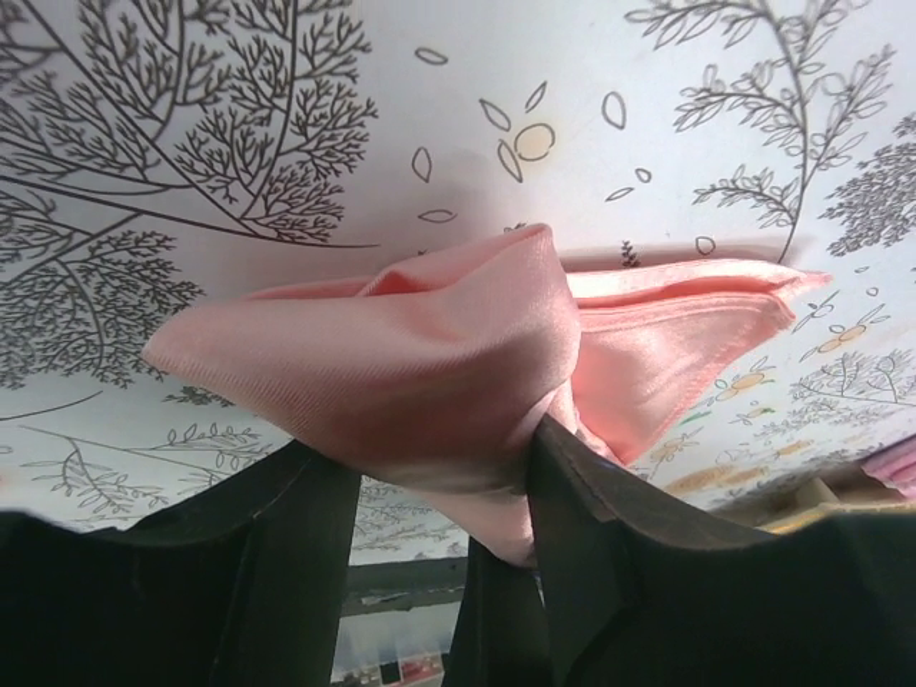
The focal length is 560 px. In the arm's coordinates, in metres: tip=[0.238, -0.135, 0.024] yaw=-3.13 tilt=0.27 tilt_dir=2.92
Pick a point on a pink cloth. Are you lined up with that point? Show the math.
Pink cloth: pixel (445, 473)
Going straight down, the gripper lands at: (441, 416)
Offset right in the image: about -0.004 m
Offset up in the image: about 0.013 m, after correcting for the viewing angle (in raw pixels, the point is below the landing spot)
Image right, in the arm's axes = (cos(yaw), sin(yaw)) = (cos(-3.13), sin(-3.13)) = (-1.000, -0.012)
Image up, in the arm's axes = (-sin(yaw), cos(yaw)) = (0.012, -1.000)
Move = offset right * image right + offset up * image up = -0.004 * (-1.000, -0.012) + 0.013 * (0.012, -1.000) = (0.004, -0.013) m
New position = tip + move = (0.238, -0.135) + (0.004, -0.013) = (0.242, -0.148) m
Length of the move = sqrt(0.004^2 + (-0.013)^2) = 0.014 m
Lined up (within 0.02 m)? 0.014 < 0.02, so yes
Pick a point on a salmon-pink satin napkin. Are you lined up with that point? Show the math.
Salmon-pink satin napkin: pixel (431, 344)
Going straight down, the gripper lands at: (441, 416)
Offset right in the image: about -0.004 m
Offset up in the image: about 0.049 m
Image right, in the arm's axes = (cos(yaw), sin(yaw)) = (cos(-3.13), sin(-3.13)) = (-1.000, -0.012)
Image up, in the arm's axes = (-sin(yaw), cos(yaw)) = (0.012, -1.000)
Move = offset right * image right + offset up * image up = -0.004 * (-1.000, -0.012) + 0.049 * (0.012, -1.000) = (0.005, -0.049) m
New position = tip + move = (0.238, -0.135) + (0.005, -0.049) = (0.243, -0.184) m
Length of the move = sqrt(0.005^2 + (-0.049)^2) = 0.049 m
Lined up (within 0.02 m)? 0.049 >= 0.02, so no
